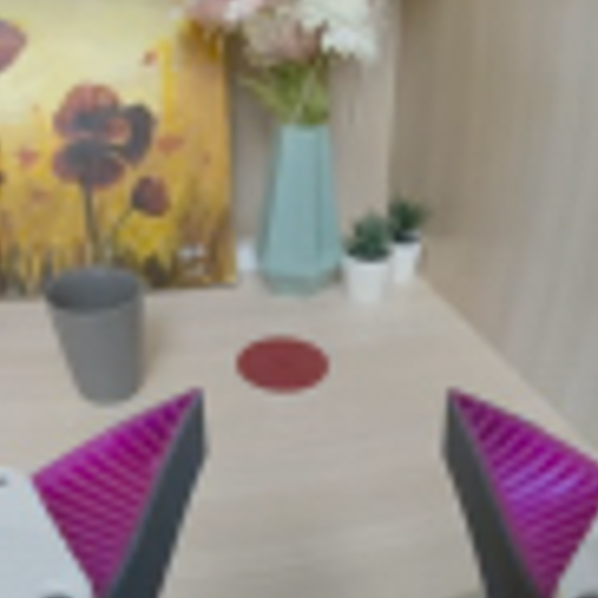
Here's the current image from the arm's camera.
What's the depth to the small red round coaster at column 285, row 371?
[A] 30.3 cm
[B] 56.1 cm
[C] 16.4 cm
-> B
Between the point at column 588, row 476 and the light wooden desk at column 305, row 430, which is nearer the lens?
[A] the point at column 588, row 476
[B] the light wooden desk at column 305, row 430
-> A
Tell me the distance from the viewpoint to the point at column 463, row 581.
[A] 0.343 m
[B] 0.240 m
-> A
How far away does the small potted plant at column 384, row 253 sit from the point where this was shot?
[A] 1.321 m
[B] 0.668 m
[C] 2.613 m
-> B
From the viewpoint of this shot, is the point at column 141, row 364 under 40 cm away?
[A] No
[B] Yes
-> A
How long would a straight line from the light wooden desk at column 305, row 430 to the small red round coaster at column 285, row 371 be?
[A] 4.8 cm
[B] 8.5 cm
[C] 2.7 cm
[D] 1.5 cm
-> B
